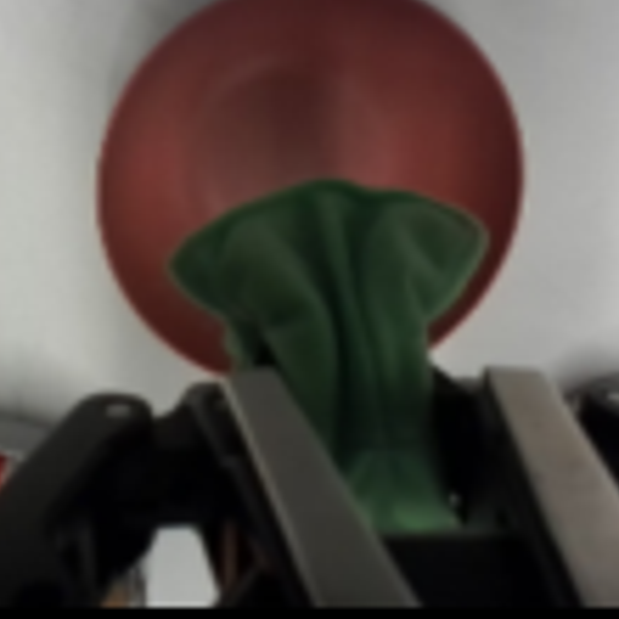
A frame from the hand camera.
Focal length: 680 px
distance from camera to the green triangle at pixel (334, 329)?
It's roughly 13.7 cm from the lens.

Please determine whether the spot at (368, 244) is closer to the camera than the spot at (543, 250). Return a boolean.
true

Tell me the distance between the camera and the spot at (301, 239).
That's 14.5 cm.

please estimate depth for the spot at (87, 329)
It's 35.0 cm away.

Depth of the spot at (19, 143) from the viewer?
Its depth is about 31.1 cm.

